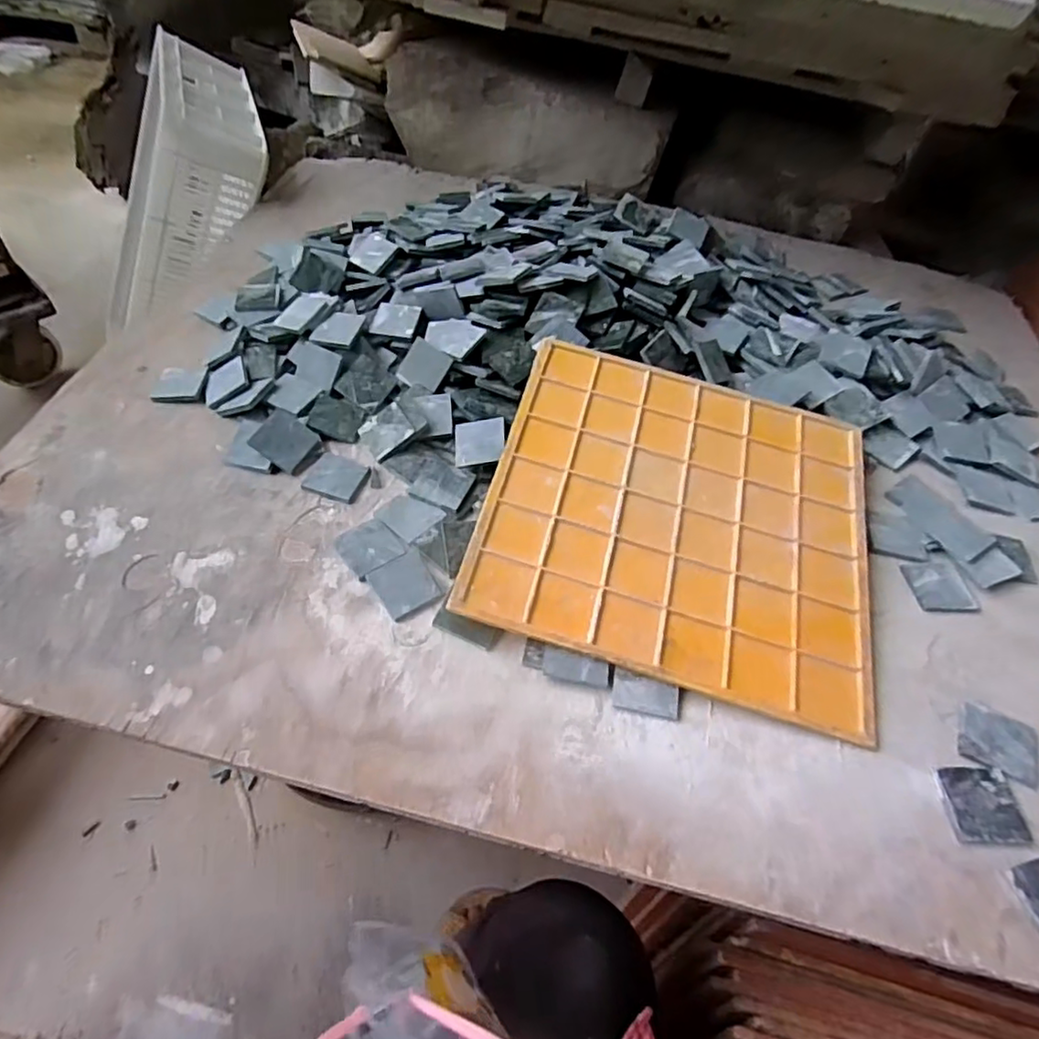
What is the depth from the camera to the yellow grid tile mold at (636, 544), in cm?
54.0
